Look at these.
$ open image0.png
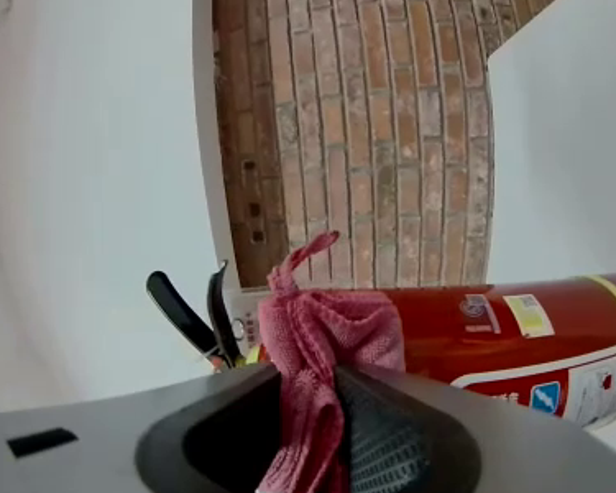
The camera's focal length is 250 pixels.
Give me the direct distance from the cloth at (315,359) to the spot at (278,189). 58 cm
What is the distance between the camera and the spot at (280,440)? 9 cm
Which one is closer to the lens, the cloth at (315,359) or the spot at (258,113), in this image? The cloth at (315,359)
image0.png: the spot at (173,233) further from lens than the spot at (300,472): Yep
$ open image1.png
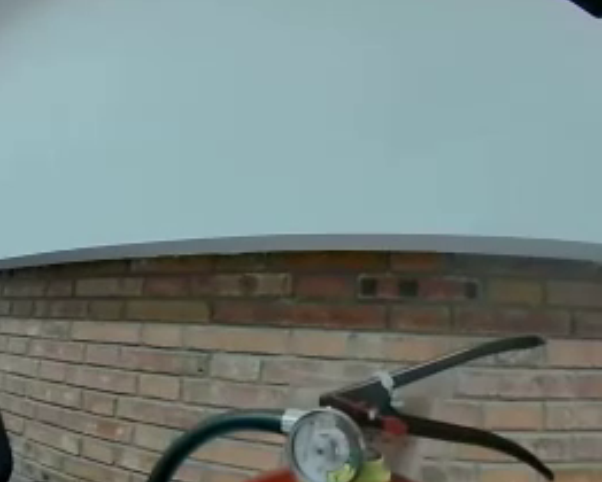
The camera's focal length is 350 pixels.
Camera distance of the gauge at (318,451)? 13 cm
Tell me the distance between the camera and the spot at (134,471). 62 cm
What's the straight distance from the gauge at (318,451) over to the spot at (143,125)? 78 cm
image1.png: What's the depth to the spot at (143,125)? 73 cm
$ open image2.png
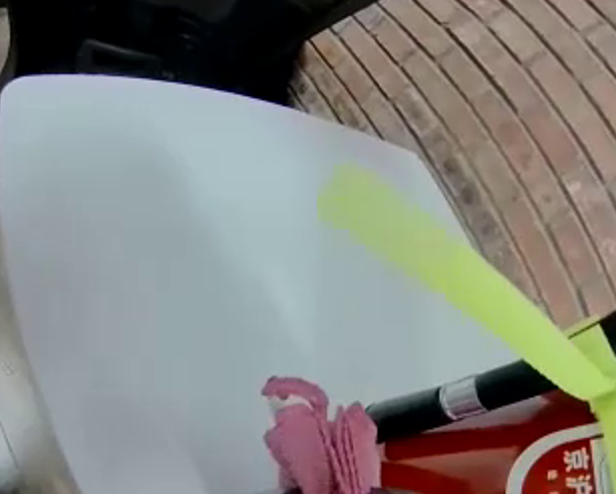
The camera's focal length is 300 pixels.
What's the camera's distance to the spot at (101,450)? 10 cm
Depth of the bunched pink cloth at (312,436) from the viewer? 9 cm
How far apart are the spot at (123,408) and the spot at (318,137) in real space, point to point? 32 cm
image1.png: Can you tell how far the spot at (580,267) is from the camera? 59 cm
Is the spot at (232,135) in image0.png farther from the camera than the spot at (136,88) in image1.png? Nope
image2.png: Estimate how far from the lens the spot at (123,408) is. 11 cm
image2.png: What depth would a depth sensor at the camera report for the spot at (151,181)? 19 cm
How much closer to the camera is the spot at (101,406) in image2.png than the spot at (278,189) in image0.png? 53 cm
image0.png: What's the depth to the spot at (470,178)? 52 cm
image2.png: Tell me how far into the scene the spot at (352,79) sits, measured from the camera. 69 cm
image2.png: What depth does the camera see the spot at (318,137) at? 36 cm
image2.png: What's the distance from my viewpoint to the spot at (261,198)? 24 cm
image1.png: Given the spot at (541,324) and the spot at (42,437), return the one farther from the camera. The spot at (42,437)
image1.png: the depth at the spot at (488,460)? 50 cm
